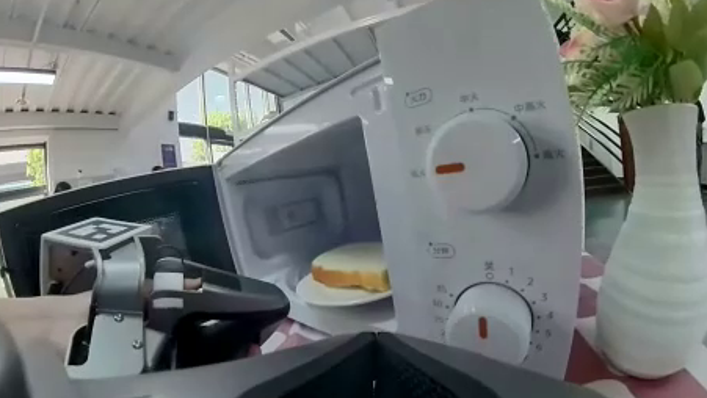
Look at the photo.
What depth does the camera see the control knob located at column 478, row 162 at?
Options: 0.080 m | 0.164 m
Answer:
0.080 m
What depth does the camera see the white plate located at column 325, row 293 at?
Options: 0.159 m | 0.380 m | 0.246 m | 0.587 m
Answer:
0.246 m
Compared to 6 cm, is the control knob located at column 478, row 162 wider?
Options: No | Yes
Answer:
No
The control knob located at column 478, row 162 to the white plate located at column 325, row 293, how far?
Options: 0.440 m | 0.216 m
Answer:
0.216 m
